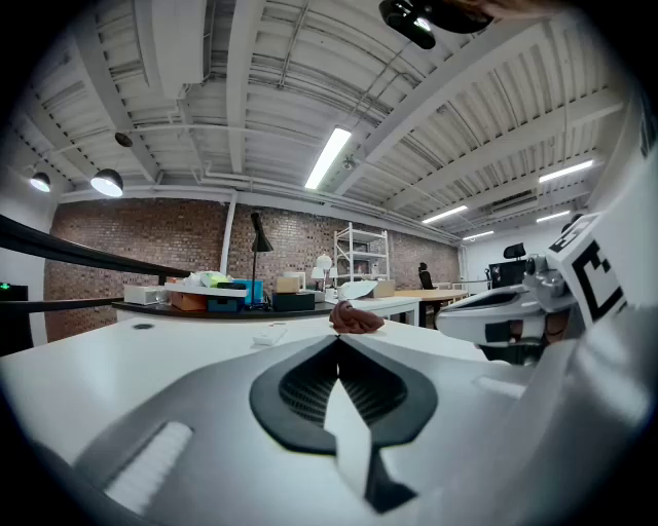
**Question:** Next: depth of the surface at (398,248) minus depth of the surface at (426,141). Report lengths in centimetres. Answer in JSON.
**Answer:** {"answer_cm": 256}

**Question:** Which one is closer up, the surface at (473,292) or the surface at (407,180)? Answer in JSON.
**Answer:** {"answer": "surface at (407,180)"}

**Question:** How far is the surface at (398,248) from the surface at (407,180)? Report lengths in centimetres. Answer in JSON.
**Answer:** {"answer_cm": 206}

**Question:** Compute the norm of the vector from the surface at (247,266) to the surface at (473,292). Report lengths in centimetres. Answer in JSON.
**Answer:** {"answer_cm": 728}

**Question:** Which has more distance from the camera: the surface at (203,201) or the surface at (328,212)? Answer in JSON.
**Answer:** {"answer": "surface at (328,212)"}

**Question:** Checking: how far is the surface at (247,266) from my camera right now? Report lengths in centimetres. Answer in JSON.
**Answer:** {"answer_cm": 258}

